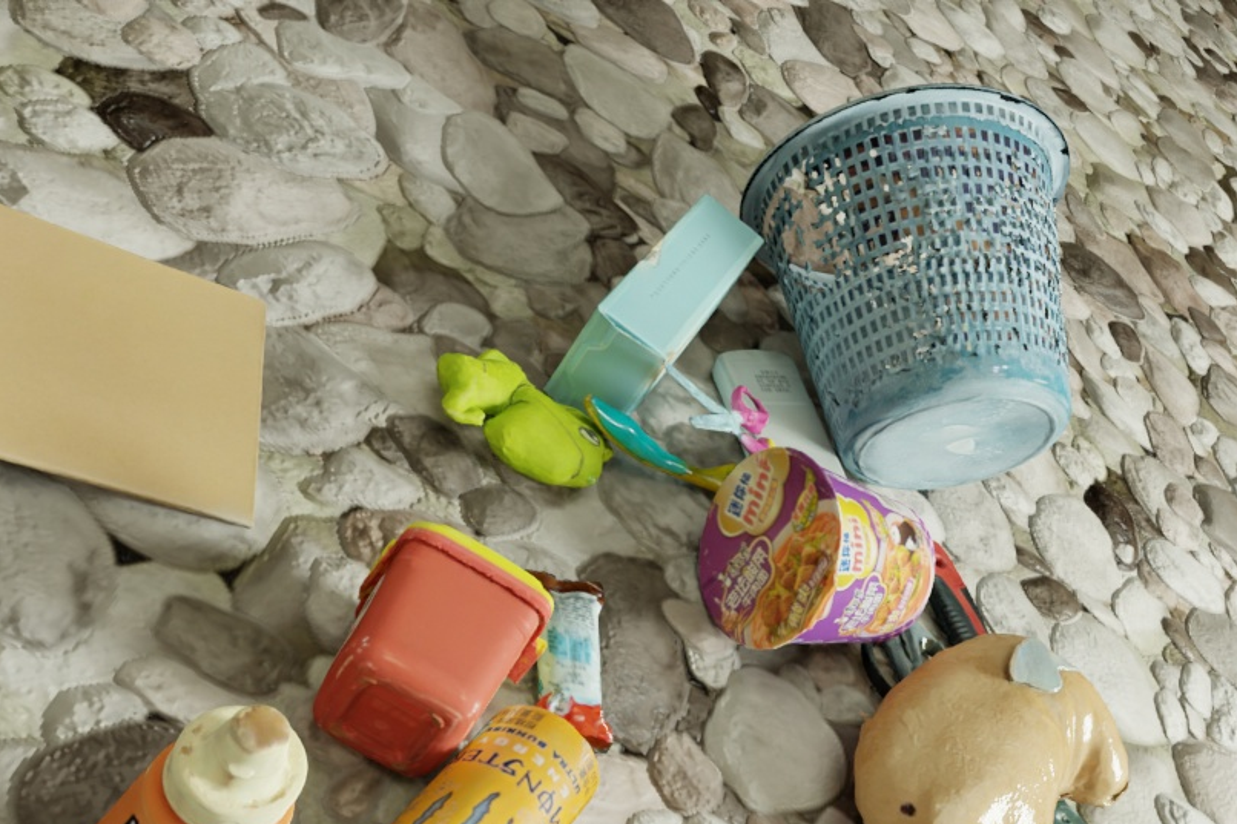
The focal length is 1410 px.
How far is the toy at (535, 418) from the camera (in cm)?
76.5
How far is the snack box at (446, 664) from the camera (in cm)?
61.0
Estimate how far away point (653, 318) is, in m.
0.829
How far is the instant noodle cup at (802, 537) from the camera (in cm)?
79.0
